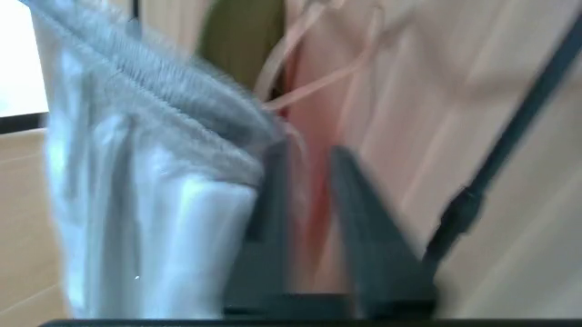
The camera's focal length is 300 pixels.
Of the spot at 396,183 and the spot at 540,89, which sits deeper in the scene? -> The spot at 396,183.
Report the depth value at the spot at 489,245. Measure in m. -> 0.482 meters.
Report the point-to-point distance between the spot at 396,183 and the spot at 436,149. Measure in m. -> 0.096 meters.
What's the distance to the spot at 550,123 from the camera position in m? -> 0.386 meters.
